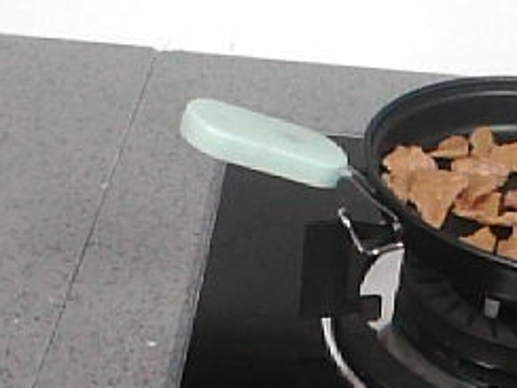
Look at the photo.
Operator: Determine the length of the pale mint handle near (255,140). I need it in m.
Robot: Roughly 0.063 m.
